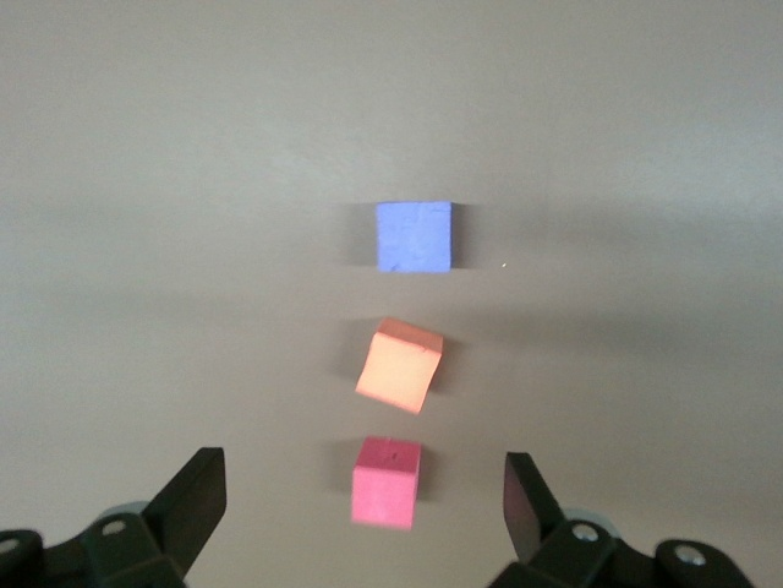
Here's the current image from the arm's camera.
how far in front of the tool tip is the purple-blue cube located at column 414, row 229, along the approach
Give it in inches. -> 9.5 inches.
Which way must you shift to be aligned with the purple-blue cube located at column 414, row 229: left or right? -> Right.
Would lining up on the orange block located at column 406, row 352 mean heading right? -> Yes.
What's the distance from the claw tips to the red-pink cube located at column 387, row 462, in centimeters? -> 31.7 centimeters.
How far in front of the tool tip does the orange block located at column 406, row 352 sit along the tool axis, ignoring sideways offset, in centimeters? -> 25.8 centimeters.
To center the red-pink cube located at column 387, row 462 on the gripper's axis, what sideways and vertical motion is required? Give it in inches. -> 0.1 inches to the right, then 4.9 inches down.
